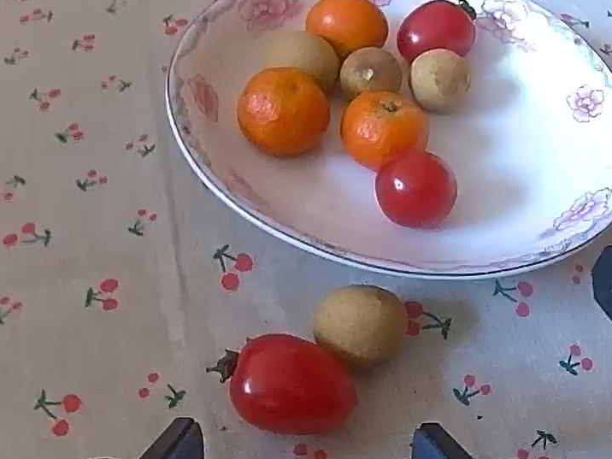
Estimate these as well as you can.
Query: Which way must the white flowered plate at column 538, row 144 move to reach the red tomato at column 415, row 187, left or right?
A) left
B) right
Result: A
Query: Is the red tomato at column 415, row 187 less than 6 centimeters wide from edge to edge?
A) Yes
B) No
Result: A
